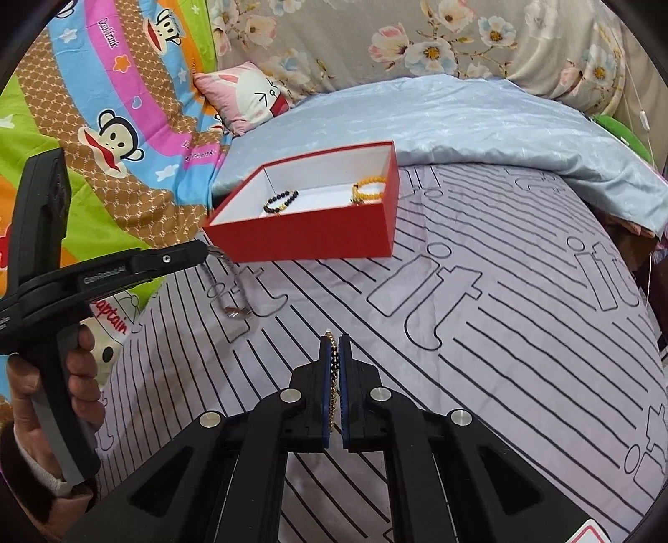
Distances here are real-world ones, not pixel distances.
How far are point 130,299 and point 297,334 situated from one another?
317 mm

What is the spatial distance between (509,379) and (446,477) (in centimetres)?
13.5

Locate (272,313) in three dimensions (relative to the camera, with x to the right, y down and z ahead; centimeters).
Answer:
(-6.4, 3.3, 25.5)

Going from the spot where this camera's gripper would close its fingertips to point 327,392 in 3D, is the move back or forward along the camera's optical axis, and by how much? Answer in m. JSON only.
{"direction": "back", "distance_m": 0.045}

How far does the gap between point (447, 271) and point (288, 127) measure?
678mm

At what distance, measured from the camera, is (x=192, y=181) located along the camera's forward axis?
50.7cm

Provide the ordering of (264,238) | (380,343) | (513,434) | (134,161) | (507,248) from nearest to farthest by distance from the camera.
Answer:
(513,434) < (380,343) < (507,248) < (264,238) < (134,161)

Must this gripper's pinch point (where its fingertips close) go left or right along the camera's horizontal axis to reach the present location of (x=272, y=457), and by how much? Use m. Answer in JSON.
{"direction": "left", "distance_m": 0.017}

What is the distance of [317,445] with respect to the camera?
0.215 feet

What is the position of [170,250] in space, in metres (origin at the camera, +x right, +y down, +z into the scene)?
(-0.112, -0.021, 0.150)

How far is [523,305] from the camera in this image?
0.596 ft

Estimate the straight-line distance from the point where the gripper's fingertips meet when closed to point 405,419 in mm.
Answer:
66

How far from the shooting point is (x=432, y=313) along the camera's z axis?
0.207 m

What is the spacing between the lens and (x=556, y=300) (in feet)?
0.560

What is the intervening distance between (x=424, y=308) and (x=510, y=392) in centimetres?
10.4

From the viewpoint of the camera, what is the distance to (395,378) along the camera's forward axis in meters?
0.181

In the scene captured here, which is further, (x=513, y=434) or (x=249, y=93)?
(x=249, y=93)

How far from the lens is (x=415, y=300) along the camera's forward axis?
8.68 inches

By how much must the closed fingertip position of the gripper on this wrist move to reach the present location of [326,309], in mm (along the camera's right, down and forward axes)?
(-10, -10, 112)

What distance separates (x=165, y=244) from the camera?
0.459m

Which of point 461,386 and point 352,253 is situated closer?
point 461,386

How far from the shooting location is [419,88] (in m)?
0.752

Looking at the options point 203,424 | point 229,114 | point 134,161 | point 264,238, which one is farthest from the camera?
point 229,114

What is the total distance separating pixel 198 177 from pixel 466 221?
0.559m

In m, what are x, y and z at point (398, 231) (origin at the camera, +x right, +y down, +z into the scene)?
(0.072, -0.058, 0.288)

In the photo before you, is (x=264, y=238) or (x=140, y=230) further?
(x=140, y=230)

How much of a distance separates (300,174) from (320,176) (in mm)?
34
